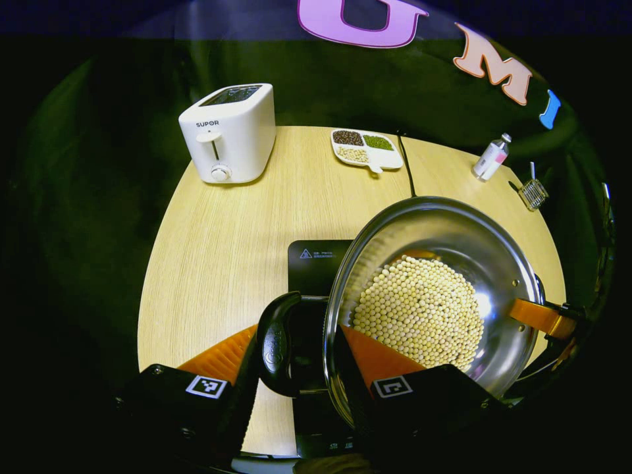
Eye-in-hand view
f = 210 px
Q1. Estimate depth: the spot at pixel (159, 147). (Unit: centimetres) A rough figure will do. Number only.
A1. 33

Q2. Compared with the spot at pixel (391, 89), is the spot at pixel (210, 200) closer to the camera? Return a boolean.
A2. True

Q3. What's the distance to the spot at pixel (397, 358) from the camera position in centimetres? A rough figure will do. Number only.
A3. 9

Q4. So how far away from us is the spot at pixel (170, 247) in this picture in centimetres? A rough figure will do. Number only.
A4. 27

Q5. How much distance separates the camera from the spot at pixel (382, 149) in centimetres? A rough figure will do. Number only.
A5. 43

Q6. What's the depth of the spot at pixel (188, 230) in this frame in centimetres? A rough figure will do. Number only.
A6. 29

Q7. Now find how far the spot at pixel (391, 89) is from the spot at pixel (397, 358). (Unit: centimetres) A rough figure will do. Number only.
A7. 61

